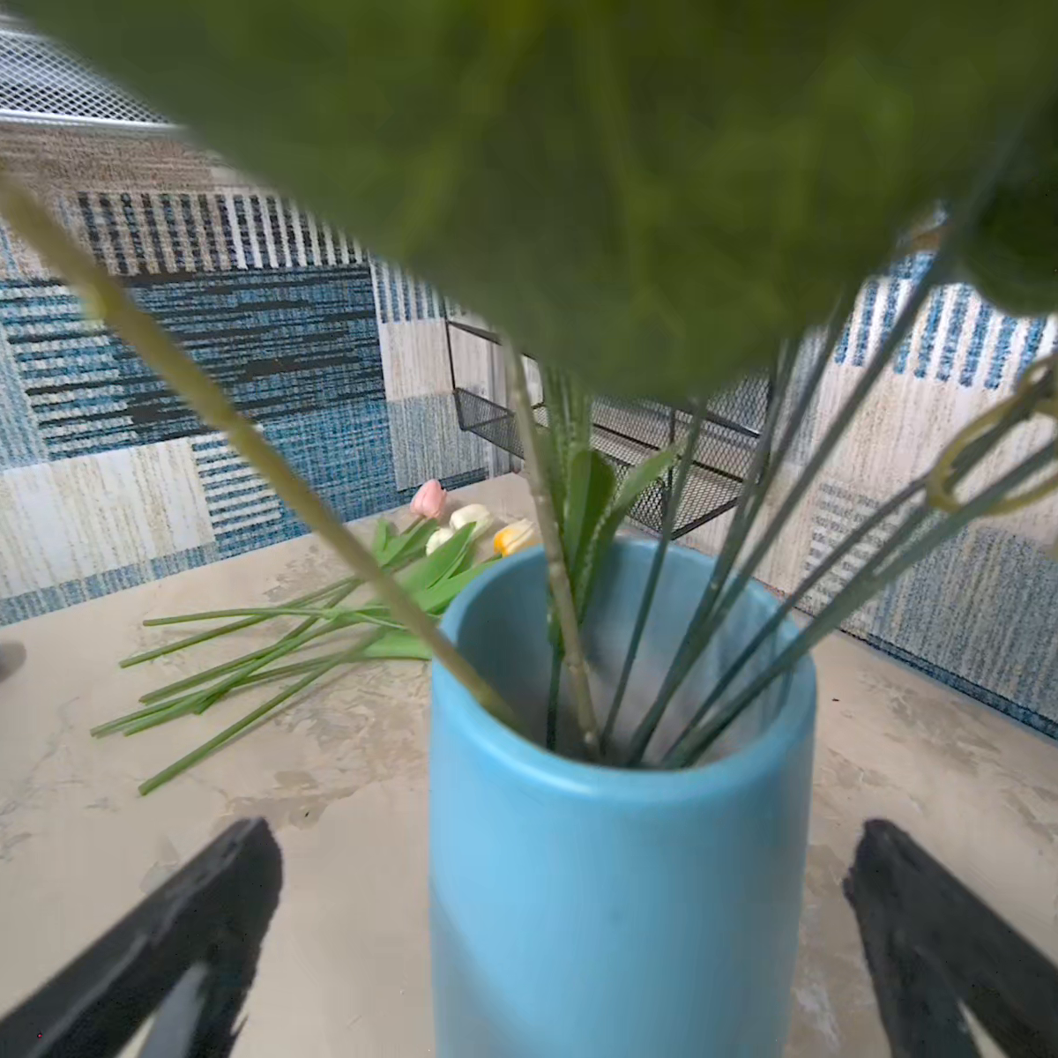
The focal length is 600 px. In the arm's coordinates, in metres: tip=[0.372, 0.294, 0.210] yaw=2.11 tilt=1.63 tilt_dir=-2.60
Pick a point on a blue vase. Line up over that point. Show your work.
Blue vase: pixel (616, 883)
Where the gripper would land: (557, 862)
Offset right in the picture ≈ 0.009 m
Offset up in the picture ≈ -0.009 m
Picture right, in the arm's axes = (cos(yaw), sin(yaw)) = (cos(2.11), sin(2.11)) = (-0.513, 0.858)
Picture up, in the arm's axes = (-sin(yaw), cos(yaw)) = (-0.858, -0.513)
Move = offset right · picture right + offset up · picture up = 0.009 · (-0.513, 0.858) + (-0.009) · (-0.858, -0.513) = (0.003, 0.012) m
Goal = tip + move = (0.372, 0.294) + (0.003, 0.012) = (0.375, 0.306) m
Length of the move = √(0.003² + 0.012²) = 0.012 m
Already lined up (within 0.02 m)? 0.012 < 0.02, so yes
